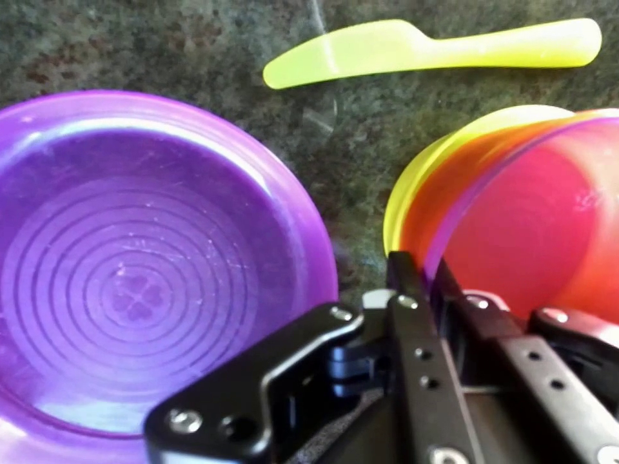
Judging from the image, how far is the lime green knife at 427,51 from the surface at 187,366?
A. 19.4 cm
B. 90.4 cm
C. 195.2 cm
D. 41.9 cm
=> A. 19.4 cm
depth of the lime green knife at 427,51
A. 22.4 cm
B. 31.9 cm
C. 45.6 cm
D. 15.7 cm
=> A. 22.4 cm
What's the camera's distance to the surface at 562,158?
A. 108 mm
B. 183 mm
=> B. 183 mm
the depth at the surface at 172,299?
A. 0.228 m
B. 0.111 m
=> A. 0.228 m
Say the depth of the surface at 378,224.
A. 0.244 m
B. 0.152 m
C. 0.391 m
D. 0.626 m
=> A. 0.244 m
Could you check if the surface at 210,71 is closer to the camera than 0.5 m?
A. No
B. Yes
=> B. Yes
